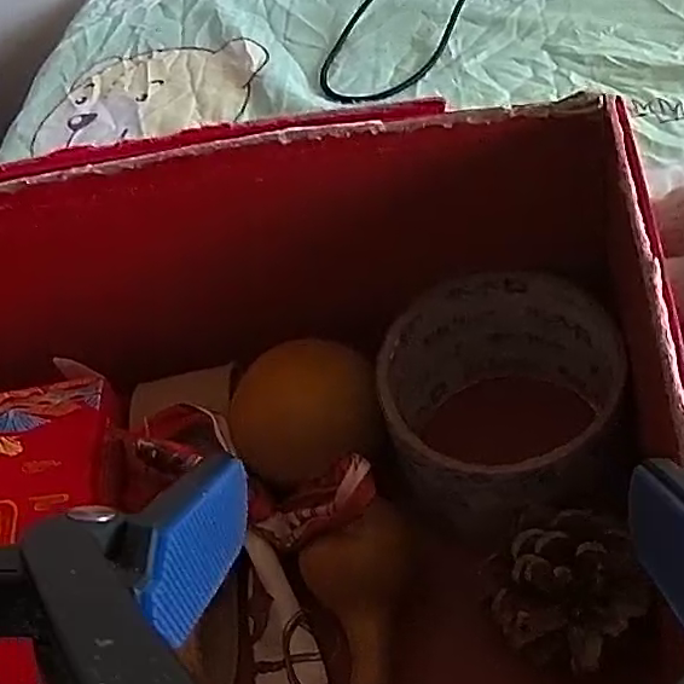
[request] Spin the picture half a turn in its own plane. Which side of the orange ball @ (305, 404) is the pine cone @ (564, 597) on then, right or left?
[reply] left
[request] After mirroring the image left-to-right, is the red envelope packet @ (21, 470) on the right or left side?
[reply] right
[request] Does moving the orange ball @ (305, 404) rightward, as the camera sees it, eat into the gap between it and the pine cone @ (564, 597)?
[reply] yes
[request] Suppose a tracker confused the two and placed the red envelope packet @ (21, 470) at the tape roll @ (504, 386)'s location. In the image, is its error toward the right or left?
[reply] right
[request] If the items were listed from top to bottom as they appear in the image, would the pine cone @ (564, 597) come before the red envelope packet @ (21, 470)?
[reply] no
